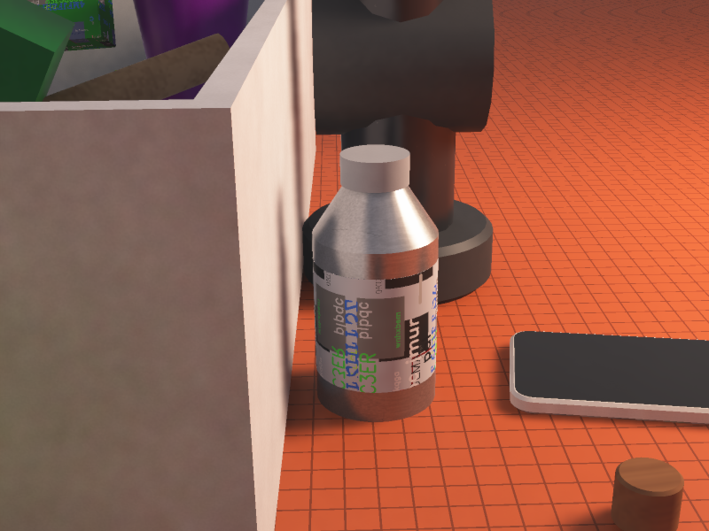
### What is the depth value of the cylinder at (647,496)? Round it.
~33 centimetres

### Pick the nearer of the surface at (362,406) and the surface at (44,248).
the surface at (44,248)

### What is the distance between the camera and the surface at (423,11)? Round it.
~49 centimetres

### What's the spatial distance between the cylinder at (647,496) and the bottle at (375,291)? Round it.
~13 centimetres

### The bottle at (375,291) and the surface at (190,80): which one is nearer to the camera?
the bottle at (375,291)

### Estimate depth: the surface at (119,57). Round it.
~82 centimetres

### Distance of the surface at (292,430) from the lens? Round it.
~41 centimetres

